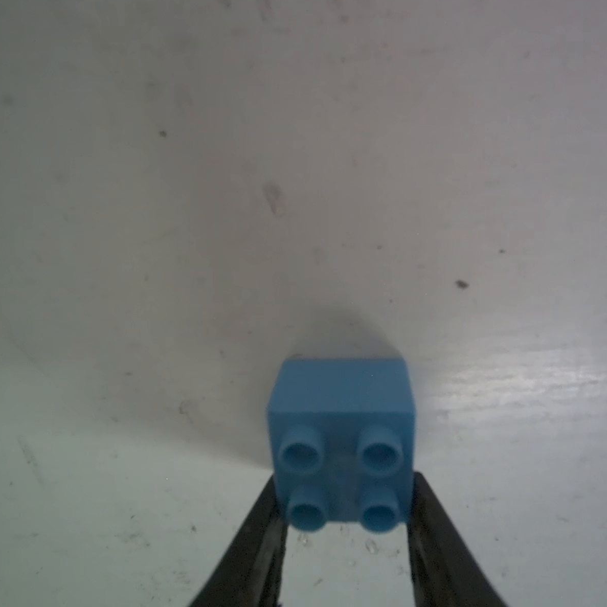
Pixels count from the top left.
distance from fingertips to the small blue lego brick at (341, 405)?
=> Roughly 3.5 centimetres
